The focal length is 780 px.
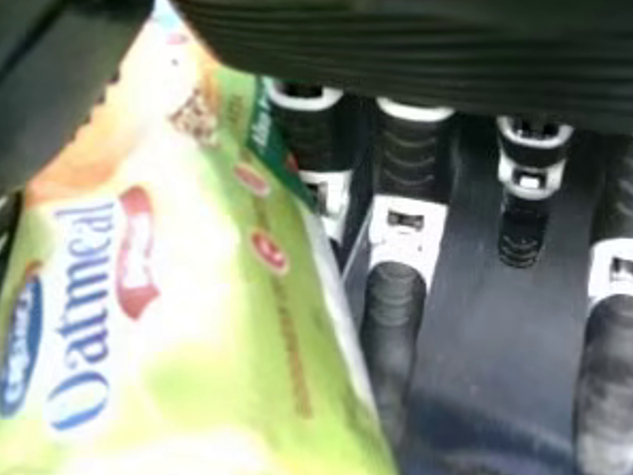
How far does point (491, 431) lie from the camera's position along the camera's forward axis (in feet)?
1.224

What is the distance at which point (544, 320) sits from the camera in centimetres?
37.5

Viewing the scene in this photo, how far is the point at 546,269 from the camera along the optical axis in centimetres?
37.8

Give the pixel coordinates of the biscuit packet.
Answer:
[201,427]

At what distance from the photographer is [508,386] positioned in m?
0.378

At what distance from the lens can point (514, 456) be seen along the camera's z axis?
14.15 inches

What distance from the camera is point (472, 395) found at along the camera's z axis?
387 mm

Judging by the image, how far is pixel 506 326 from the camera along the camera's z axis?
38.5cm
